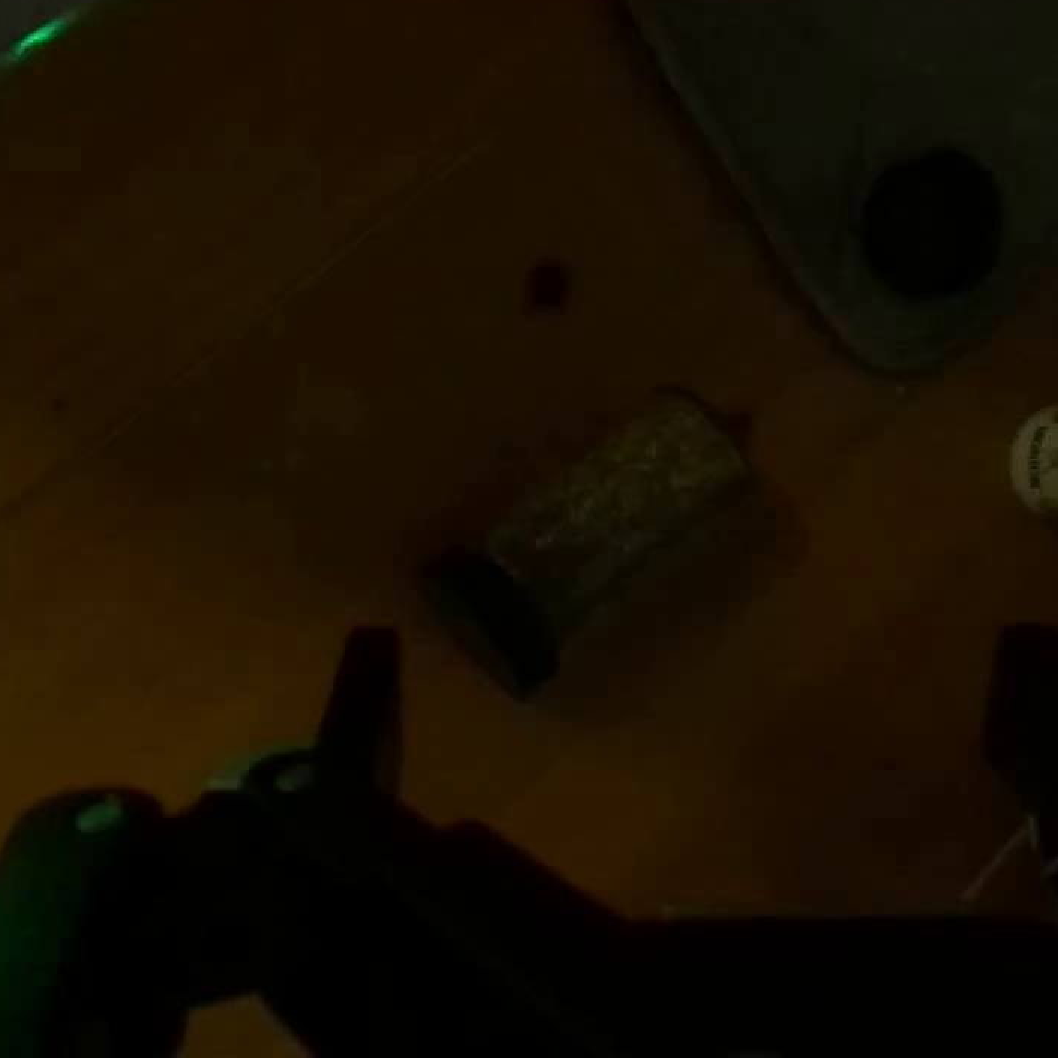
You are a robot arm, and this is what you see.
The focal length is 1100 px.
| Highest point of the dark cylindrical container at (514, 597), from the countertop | 44 millimeters |
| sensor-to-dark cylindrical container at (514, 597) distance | 277 millimeters |
